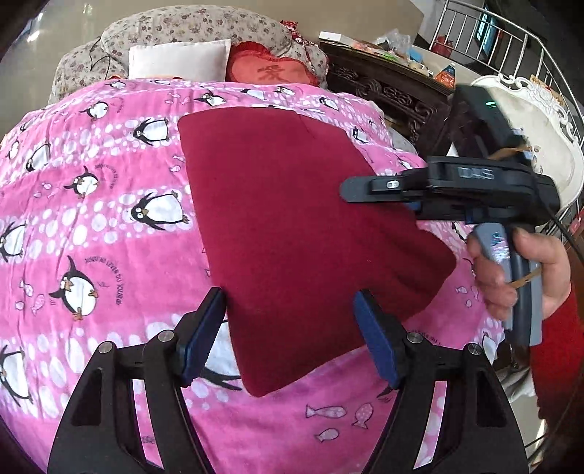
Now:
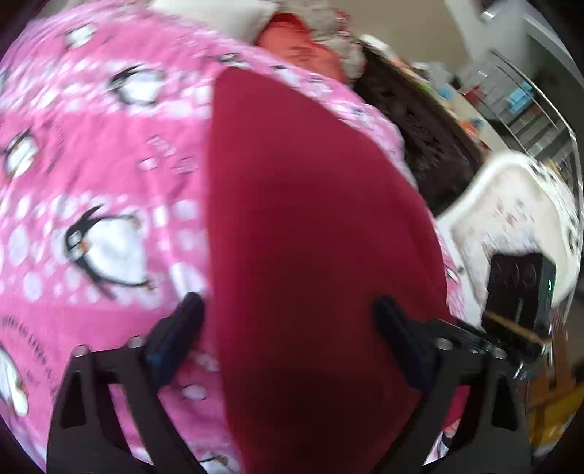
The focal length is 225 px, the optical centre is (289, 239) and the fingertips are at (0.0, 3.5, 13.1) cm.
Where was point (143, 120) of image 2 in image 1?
[165, 148]
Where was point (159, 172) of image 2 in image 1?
[182, 171]
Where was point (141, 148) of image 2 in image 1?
[169, 162]
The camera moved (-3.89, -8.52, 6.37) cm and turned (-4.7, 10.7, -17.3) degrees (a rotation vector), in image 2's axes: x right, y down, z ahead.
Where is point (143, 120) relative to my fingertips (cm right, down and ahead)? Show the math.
In image 1: (165, 148)
Lens distortion: too large to triangulate
Depth by eye ~ 12.7 cm
Right of the camera ~ -11.0 cm
Down from the camera ~ -9.0 cm
Offset = (right, down, depth) - fingertips = (-11.0, -9.0, 12.7) - (0.0, 3.5, 13.1) = (-11.0, -12.5, -0.4) cm
Would the fingertips close on that exact spot? no
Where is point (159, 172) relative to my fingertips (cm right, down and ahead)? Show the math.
In image 1: (182, 171)
Lens distortion: too large to triangulate
Depth by eye ~ 12.5 cm
Right of the camera ~ -8.5 cm
Down from the camera ~ -4.4 cm
Offset = (right, down, depth) - fingertips = (-8.5, -4.4, 12.5) - (0.0, 3.5, 13.1) = (-8.5, -7.9, -0.6) cm
Would the fingertips close on that exact spot? no
